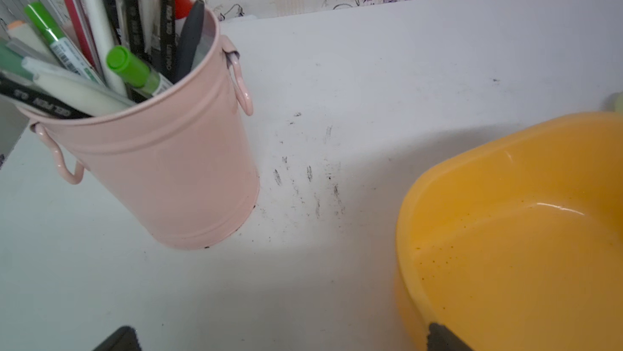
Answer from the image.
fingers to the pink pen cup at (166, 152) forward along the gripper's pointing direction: 5.9 cm.
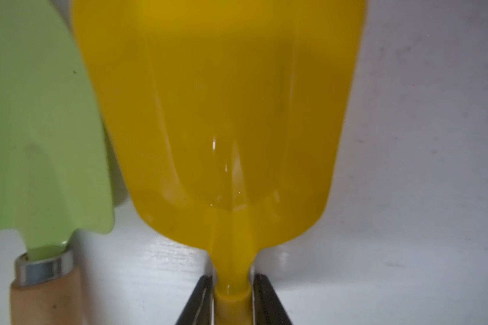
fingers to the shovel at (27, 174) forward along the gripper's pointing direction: 0.7 cm.
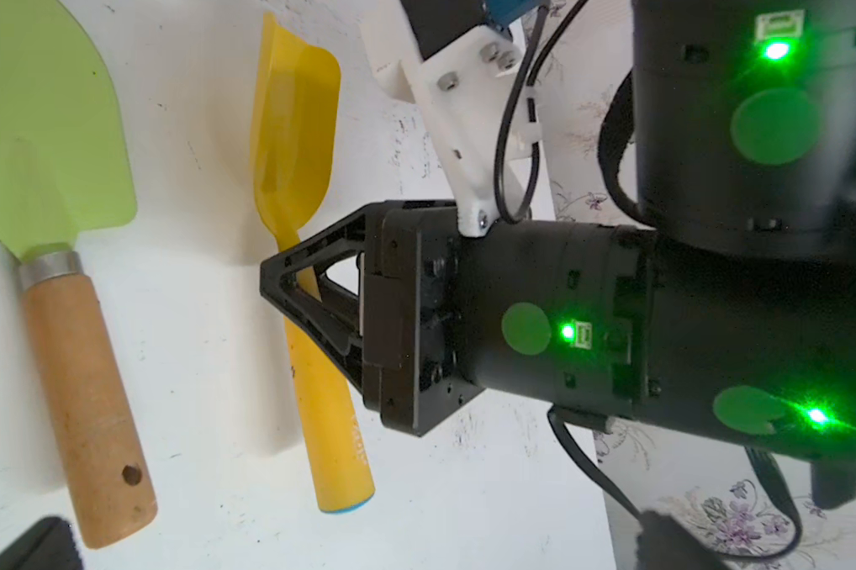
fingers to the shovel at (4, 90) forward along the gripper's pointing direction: 13.4 cm.
